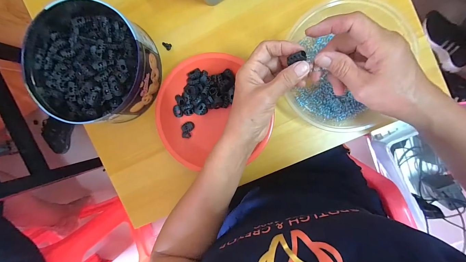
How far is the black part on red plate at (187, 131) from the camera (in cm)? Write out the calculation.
Edge pixels: (188, 121), (188, 138)
Real size ≈ 3.1 cm
Apparent size = 138 - 121 = 17 px
Focal length ≈ 200 px
Depth = focal length * real size / apparent size = 200 * 3.1 / 17 = 36.5 cm
